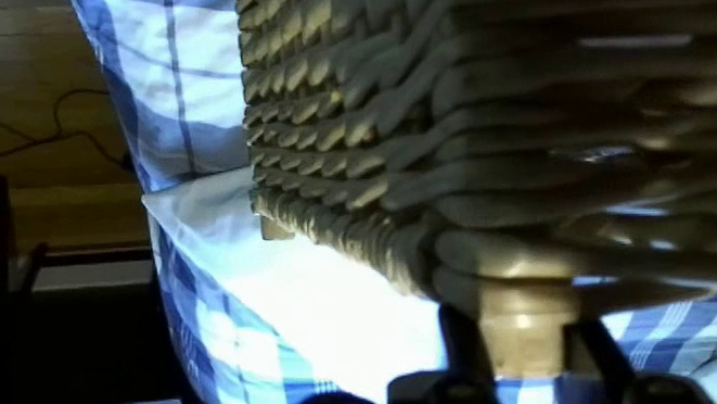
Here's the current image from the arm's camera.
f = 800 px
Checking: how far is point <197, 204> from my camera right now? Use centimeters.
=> 101 centimeters
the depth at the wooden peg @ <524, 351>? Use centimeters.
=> 15 centimeters
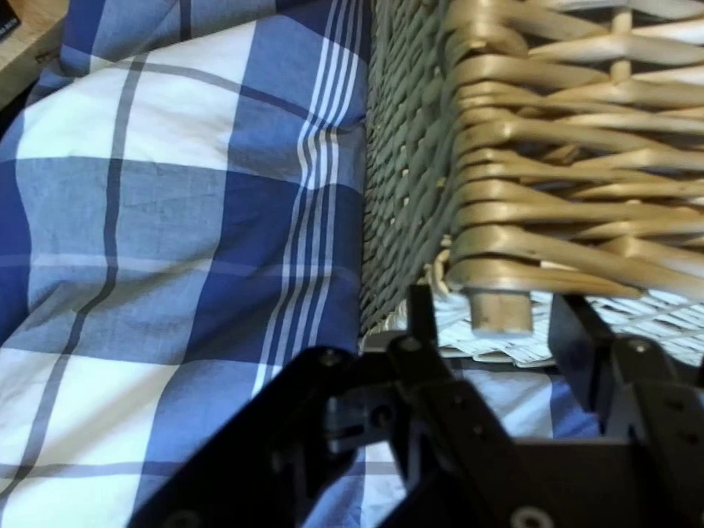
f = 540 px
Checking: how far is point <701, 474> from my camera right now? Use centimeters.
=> 7 centimeters
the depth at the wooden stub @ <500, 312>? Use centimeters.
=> 15 centimeters
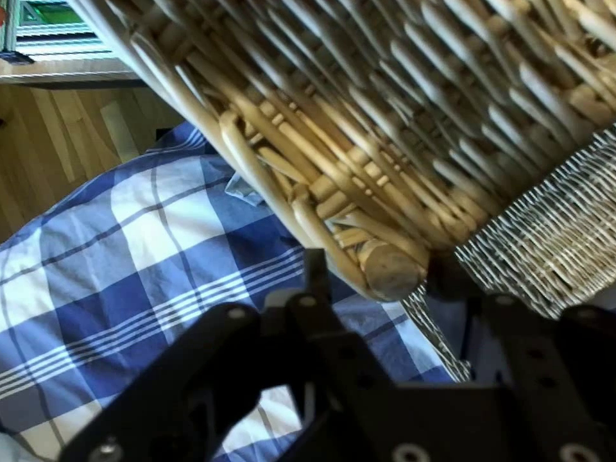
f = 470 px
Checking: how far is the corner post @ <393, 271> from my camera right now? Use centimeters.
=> 17 centimeters
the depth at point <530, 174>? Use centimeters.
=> 17 centimeters
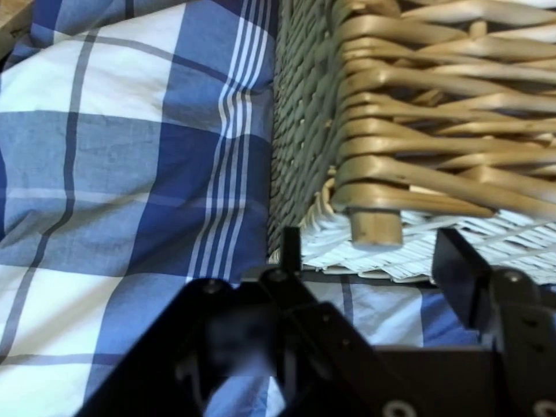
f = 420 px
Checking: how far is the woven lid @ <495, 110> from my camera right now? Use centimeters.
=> 16 centimeters
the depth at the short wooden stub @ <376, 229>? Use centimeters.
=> 15 centimeters
